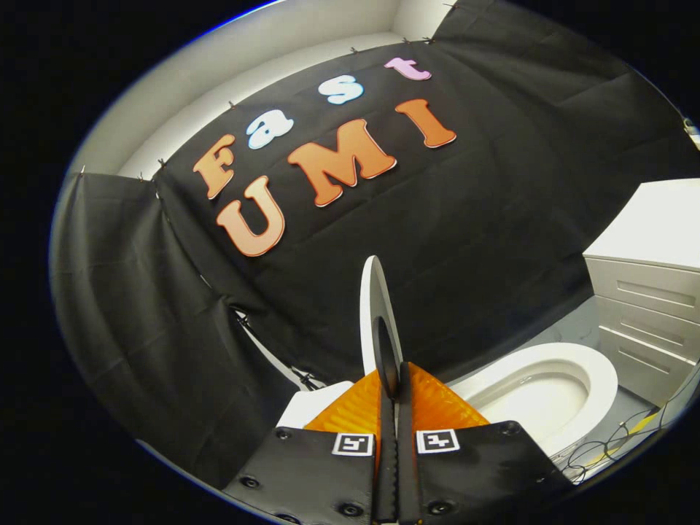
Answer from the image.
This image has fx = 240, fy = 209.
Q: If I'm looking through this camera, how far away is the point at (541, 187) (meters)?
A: 0.788 m
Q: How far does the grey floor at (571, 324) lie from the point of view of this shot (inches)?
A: 30.1 in
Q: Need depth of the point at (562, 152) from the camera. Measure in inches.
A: 27.4 in
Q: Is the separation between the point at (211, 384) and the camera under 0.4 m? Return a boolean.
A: False
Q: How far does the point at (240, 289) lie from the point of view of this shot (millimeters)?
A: 1095 mm
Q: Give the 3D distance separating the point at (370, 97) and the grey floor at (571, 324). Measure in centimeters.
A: 161.5 cm
